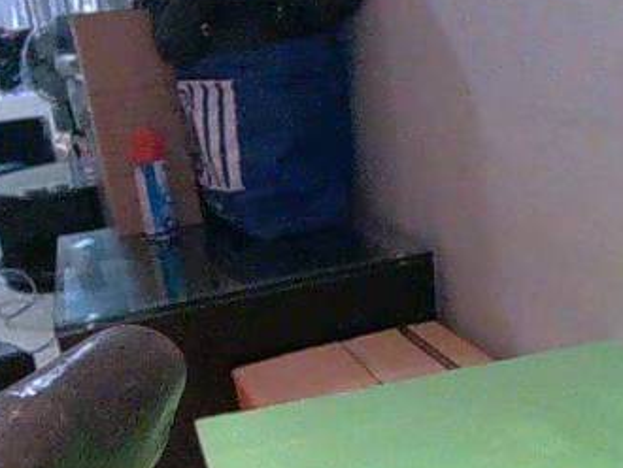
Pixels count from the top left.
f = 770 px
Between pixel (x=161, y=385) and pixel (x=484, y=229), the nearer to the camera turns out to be pixel (x=161, y=385).
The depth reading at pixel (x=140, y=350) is ten centimetres.
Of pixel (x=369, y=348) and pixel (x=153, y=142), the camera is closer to pixel (x=369, y=348).
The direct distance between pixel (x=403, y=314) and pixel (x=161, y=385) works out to one hundred six centimetres.
